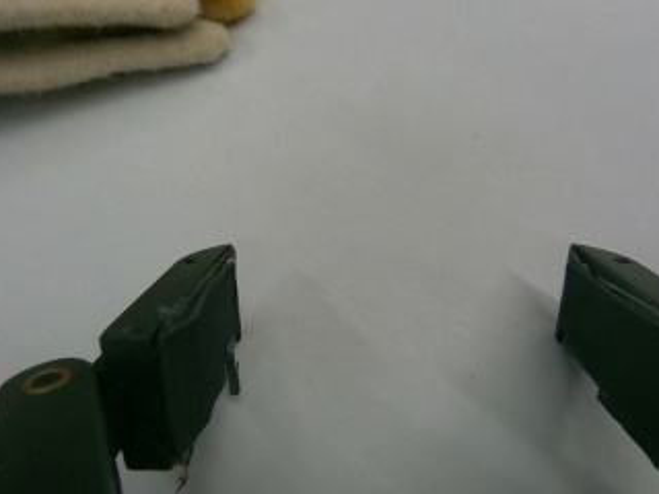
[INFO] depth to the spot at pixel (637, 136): 13.7 cm
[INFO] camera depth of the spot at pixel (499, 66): 15.5 cm
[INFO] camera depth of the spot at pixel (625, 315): 7.0 cm
